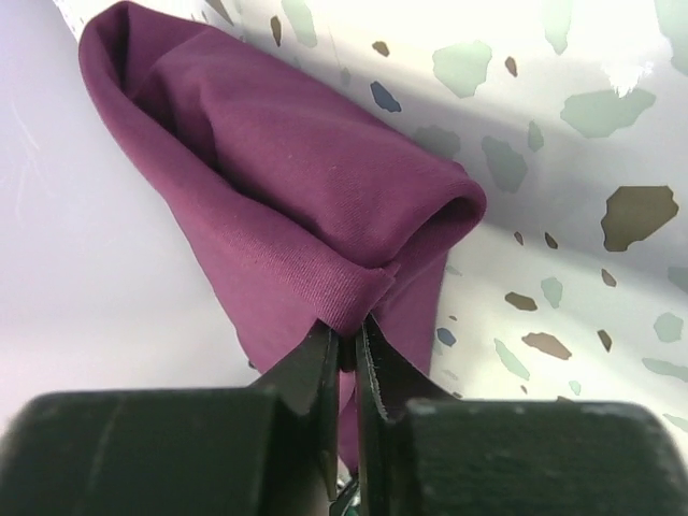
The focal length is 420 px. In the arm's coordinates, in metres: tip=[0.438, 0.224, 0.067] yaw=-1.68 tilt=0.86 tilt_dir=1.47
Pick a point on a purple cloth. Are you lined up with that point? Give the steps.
Purple cloth: pixel (314, 214)
Spot straight below the gripper: (452, 239)
Offset right in the image ≈ -0.019 m
Offset up in the image ≈ 0.034 m
Image right, in the arm's axes = (cos(yaw), sin(yaw)) = (cos(-1.68), sin(-1.68)) = (-0.109, -0.994)
Image up, in the arm's axes = (-sin(yaw), cos(yaw)) = (0.994, -0.109)
Move = offset right × image right + offset up × image up = -0.019 × (-0.109, -0.994) + 0.034 × (0.994, -0.109) = (0.036, 0.015) m
Target = tip + move = (0.438, 0.224) + (0.036, 0.015) = (0.474, 0.239) m
Distance to move = √(0.036² + 0.015²) = 0.039 m
Lined up (within 0.02 m)? 0.039 ≥ 0.02, so no
